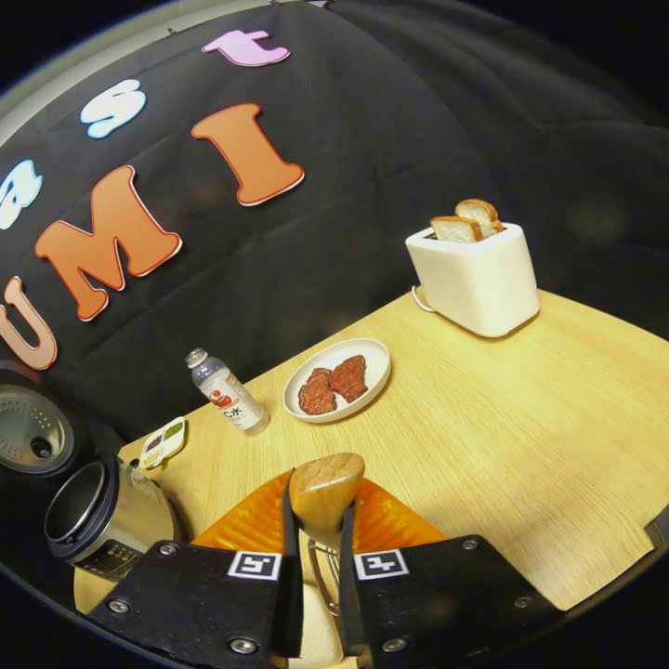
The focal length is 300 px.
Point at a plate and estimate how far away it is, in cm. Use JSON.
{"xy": [355, 347], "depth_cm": 56.3}
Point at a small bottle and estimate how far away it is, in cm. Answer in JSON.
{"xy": [215, 379], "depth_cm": 44.8}
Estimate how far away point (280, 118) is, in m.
0.480
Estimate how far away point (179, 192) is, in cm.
52.3
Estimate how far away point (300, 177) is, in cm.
55.5
